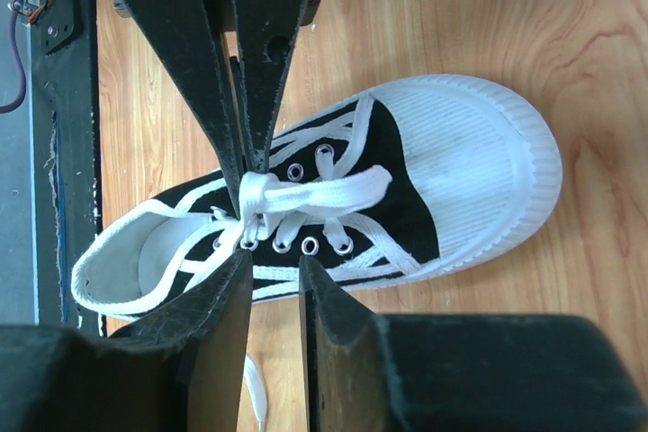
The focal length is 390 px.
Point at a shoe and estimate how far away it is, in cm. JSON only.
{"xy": [409, 188], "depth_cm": 15.3}
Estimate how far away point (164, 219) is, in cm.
19.8
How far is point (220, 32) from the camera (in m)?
0.106
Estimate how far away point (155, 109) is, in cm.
31.8
